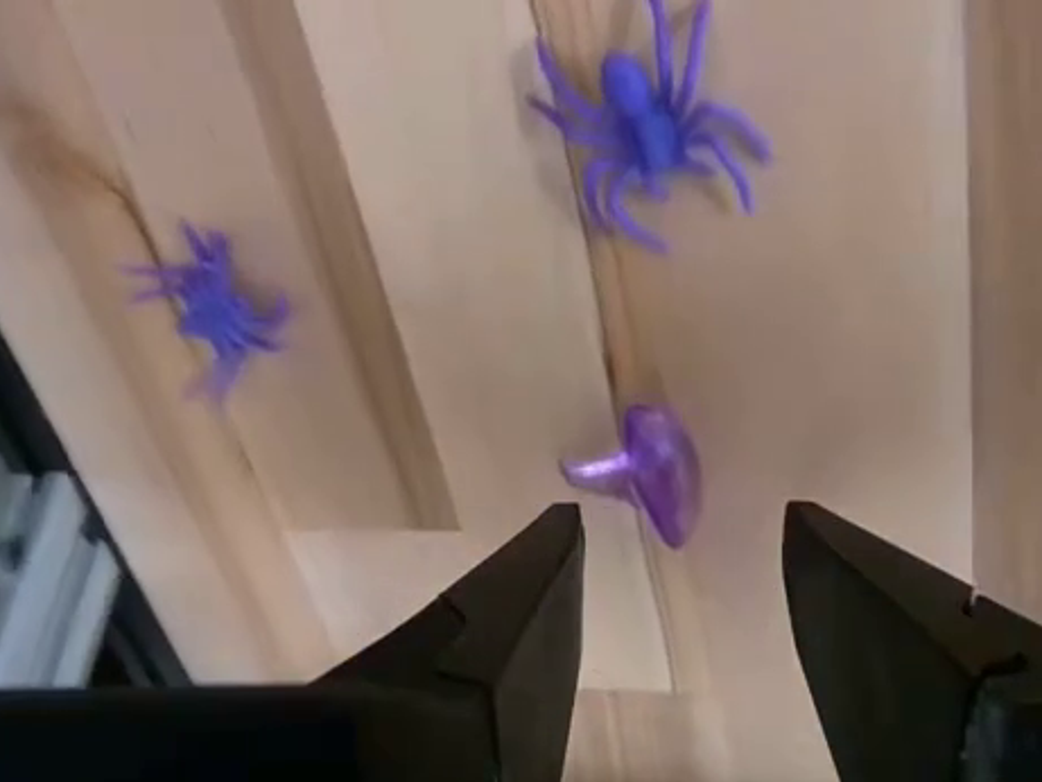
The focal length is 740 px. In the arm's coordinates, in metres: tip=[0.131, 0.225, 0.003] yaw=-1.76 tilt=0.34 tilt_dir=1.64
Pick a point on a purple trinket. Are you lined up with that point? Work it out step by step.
Purple trinket: at (645, 471)
Going straight down, the gripper lands at: (711, 496)
Error right in the image ≈ -0.012 m
Error up in the image ≈ 0.003 m
Image right, in the arm's axes = (cos(yaw), sin(yaw)) = (cos(-1.76), sin(-1.76)) = (-0.188, -0.982)
Image up, in the arm's axes = (-sin(yaw), cos(yaw)) = (0.982, -0.188)
Move = error right * image right + error up * image up = -0.012 * (-0.188, -0.982) + 0.003 * (0.982, -0.188) = (0.005, 0.011) m
Goal = tip + move = (0.131, 0.225) + (0.005, 0.011) = (0.136, 0.236) m
Distance to move = sqrt(0.005^2 + 0.011^2) = 0.012 m
Lined up (within 0.02 m)? 0.012 < 0.02, so yes
